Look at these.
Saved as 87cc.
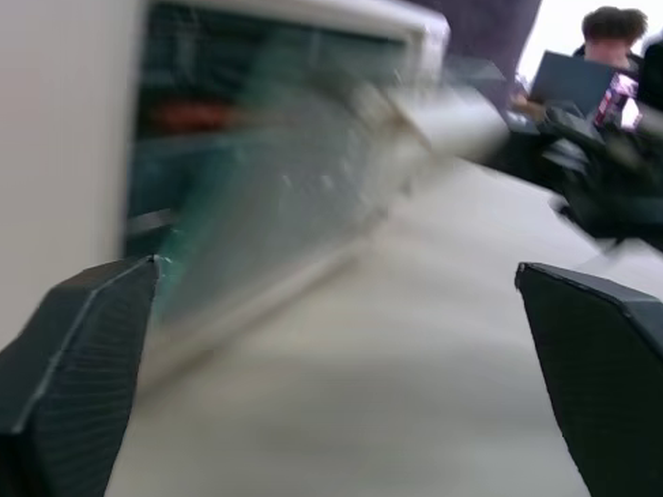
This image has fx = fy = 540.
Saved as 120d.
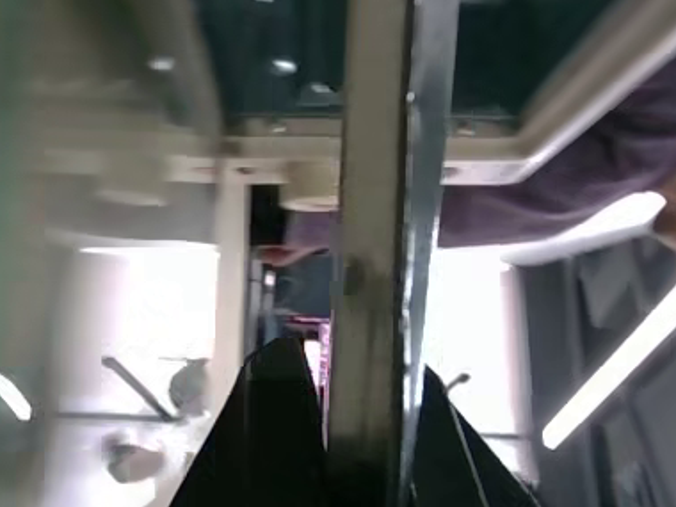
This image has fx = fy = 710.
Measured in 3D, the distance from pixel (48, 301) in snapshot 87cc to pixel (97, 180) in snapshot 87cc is 9.9 centimeters.
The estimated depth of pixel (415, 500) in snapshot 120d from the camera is 6.1 centimeters.
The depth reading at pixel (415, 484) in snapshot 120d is 6.2 centimeters.
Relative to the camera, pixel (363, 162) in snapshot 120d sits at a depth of 6.0 centimeters.
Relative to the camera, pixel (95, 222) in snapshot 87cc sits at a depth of 16.4 centimeters.
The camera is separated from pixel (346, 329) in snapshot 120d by 6.0 centimeters.
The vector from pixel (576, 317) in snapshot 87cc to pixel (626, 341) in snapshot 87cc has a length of 1.2 centimeters.
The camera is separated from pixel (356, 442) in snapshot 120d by 6.0 centimeters.
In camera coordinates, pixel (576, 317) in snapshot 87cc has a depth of 8.5 centimeters.
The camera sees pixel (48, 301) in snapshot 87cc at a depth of 7.0 centimeters.
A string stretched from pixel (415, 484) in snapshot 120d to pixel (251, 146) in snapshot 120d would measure 33.4 centimeters.
